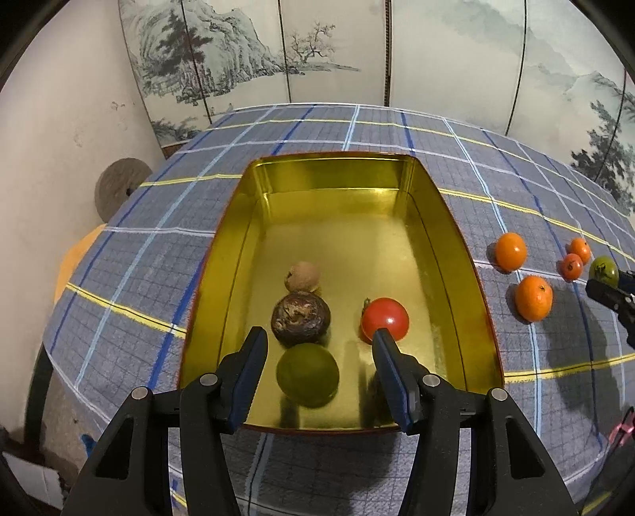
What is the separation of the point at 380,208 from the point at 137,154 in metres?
1.696

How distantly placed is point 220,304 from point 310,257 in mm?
86

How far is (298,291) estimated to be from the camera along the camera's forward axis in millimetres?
169

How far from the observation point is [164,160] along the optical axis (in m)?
1.381

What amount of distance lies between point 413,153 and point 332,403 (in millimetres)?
349

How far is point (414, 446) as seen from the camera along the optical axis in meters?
0.116

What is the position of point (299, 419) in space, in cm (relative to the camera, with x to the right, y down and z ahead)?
(-1.2, 9.7, 13.4)

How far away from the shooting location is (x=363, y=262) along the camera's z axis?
0.674ft

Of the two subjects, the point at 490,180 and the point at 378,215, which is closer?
the point at 378,215

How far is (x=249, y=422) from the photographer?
133 mm

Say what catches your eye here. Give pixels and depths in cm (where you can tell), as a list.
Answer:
- open rectangular tin (472, 278): 13.5 cm
- grey-blue checked cloth (131, 258): 23.1 cm
- table (302, 130): 39.0 cm
- red tomato (572, 266)

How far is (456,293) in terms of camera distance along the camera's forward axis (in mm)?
159

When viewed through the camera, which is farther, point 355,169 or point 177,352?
point 355,169

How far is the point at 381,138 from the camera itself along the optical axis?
35.5cm

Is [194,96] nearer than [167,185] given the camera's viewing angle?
No

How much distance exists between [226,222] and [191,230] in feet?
0.315

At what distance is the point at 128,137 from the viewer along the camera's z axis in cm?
103.0

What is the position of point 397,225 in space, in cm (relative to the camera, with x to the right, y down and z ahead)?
(7.8, -4.2, 22.8)
